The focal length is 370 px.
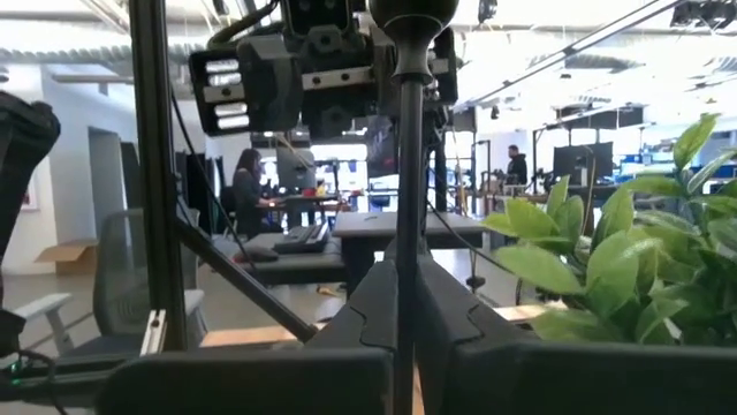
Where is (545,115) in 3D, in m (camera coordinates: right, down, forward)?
(2.348, -1.230, 4.837)

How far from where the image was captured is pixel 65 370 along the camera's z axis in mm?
554

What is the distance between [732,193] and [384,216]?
3.815 feet

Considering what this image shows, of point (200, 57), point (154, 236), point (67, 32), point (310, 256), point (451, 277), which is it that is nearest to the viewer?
point (451, 277)

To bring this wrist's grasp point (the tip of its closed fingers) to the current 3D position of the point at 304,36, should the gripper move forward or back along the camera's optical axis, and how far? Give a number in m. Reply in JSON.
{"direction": "forward", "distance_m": 0.147}

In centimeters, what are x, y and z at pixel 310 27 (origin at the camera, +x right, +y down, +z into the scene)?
(-3.7, -12.6, 25.7)

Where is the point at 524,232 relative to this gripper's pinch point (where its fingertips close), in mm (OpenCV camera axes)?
(54, -10, 42)

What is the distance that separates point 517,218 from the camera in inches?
6.00

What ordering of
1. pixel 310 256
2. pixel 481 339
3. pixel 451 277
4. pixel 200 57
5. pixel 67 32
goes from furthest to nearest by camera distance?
1. pixel 67 32
2. pixel 310 256
3. pixel 200 57
4. pixel 451 277
5. pixel 481 339

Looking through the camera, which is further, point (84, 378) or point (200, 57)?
point (84, 378)

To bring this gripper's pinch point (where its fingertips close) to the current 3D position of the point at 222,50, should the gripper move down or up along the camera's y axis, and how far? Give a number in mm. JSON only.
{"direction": "up", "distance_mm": 126}

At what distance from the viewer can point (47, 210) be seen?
4236 mm

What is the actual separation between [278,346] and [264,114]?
0.428 metres

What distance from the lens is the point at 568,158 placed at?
4499 mm

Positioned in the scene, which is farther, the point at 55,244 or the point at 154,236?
the point at 55,244

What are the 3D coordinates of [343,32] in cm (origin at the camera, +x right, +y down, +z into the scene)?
(-1.4, -12.4, 26.0)

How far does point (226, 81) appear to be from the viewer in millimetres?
254

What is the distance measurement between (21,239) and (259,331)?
499.7 cm

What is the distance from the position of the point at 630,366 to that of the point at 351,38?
0.875 feet

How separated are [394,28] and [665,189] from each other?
12.9 centimetres

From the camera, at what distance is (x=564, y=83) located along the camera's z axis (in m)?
4.733

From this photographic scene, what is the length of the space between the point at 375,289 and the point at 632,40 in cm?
582.4

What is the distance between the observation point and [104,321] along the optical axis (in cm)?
174.5

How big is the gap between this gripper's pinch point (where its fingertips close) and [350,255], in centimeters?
88.2

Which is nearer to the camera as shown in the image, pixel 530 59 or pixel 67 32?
pixel 67 32

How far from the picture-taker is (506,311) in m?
0.733

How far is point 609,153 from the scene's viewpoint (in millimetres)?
4302
